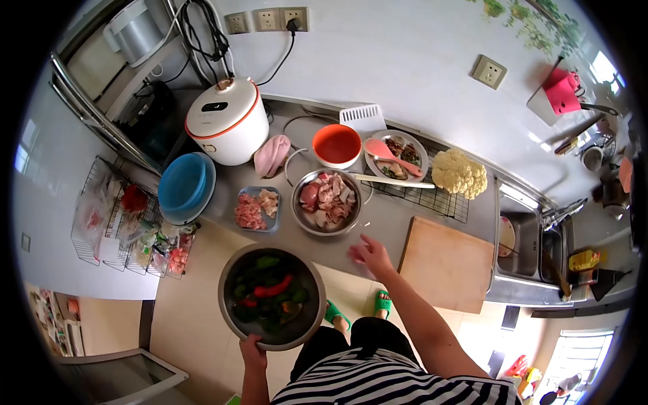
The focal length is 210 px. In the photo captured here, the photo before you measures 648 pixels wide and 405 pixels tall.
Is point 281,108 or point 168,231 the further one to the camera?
point 168,231

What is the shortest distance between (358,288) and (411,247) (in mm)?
813

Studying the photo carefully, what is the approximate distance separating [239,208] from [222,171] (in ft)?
0.660

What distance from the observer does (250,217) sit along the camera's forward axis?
59.3 cm

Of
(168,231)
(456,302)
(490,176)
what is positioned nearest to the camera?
(456,302)

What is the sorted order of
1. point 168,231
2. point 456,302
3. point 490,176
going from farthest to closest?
point 168,231, point 490,176, point 456,302

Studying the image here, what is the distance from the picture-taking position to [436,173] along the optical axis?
0.593 m

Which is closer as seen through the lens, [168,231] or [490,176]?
[490,176]

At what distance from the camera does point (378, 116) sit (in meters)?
0.666

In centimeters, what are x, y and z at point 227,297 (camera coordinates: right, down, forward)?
(-27.1, 24.6, 45.9)

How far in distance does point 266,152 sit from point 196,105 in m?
0.293

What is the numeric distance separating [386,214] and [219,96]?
0.686 metres

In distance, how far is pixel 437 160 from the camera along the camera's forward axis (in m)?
0.616

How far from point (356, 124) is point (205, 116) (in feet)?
1.596

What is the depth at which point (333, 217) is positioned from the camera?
60.9 cm

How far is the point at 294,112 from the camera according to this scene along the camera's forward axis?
31.57 inches

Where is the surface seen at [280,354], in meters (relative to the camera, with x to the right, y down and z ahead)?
(-0.273, 0.819, 0.892)

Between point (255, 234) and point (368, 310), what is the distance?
3.041 feet

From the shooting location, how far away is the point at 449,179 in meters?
0.546

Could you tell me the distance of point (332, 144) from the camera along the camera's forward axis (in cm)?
63.3

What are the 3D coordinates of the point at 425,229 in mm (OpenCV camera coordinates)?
(300, 79, 600)

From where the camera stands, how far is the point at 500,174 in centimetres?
69.4
